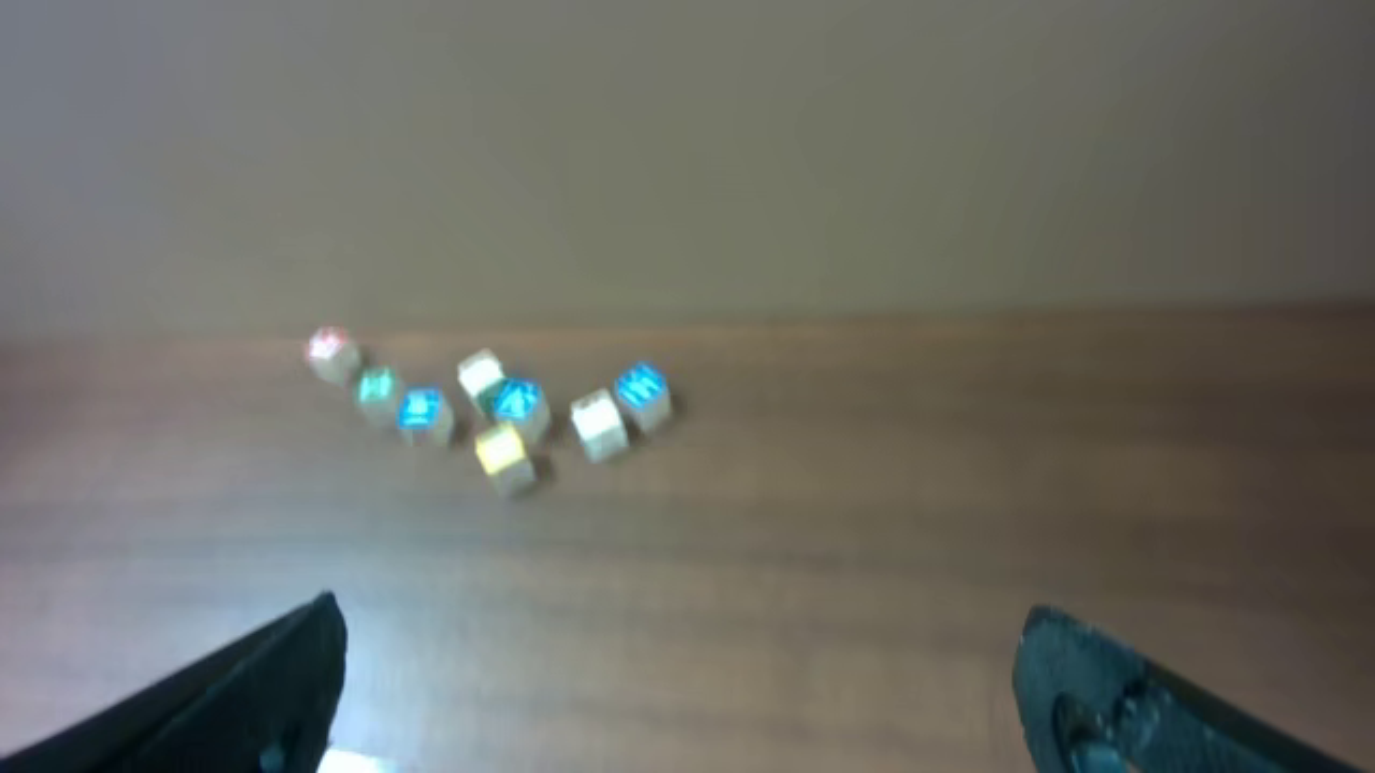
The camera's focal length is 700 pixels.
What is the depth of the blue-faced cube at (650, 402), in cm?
53.6
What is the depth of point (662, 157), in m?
0.502
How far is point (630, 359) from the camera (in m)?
0.591
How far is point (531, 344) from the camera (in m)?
0.623
